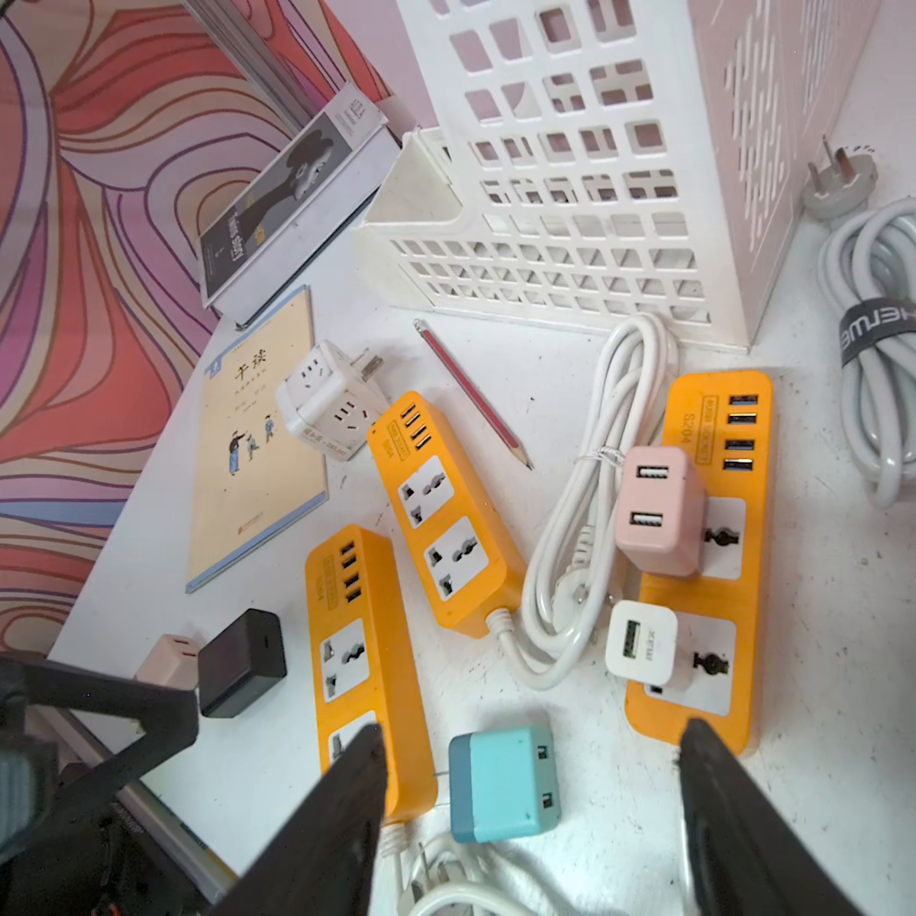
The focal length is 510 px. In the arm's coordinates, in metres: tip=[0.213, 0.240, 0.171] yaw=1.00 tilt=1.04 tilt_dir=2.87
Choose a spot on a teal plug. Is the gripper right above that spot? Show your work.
Teal plug: pixel (504, 765)
Going straight down, the gripper lands at: (705, 760)
Gap right in the picture ≈ -0.086 m
Gap up in the picture ≈ -0.003 m
Picture right, in the arm's axes = (cos(yaw), sin(yaw)) = (cos(1.00), sin(1.00)) = (0.540, 0.841)
Picture up, in the arm's axes = (-sin(yaw), cos(yaw)) = (-0.841, 0.540)
Move = gap right × picture right + gap up × picture up = -0.086 × (0.540, 0.841) + (-0.003) × (-0.841, 0.540) = (-0.044, -0.074) m
New position = tip + move = (0.213, 0.240) + (-0.044, -0.074) = (0.169, 0.166) m
Length of the move = √((-0.044)² + (-0.074)²) = 0.086 m
Lined up (within 0.02 m)? 0.086 ≥ 0.02, so no
